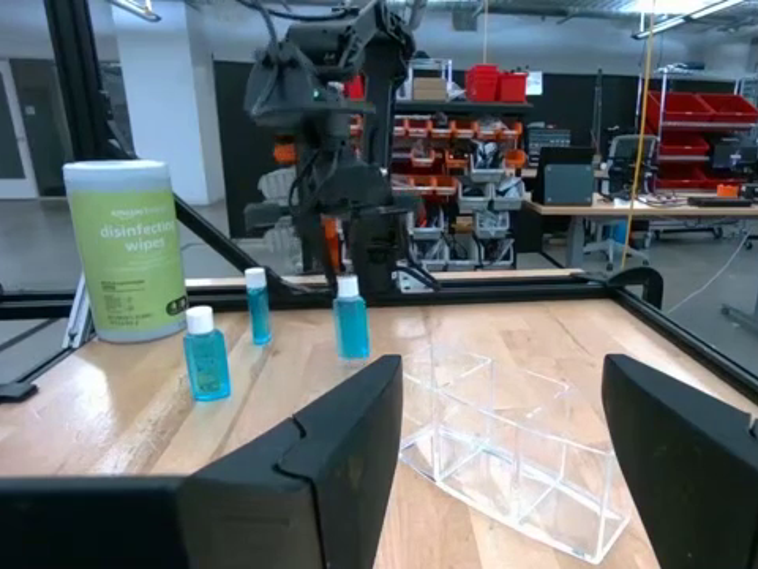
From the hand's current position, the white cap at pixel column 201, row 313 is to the left.
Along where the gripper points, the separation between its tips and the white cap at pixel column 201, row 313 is 34.0 cm.
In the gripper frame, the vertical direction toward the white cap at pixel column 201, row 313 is down.
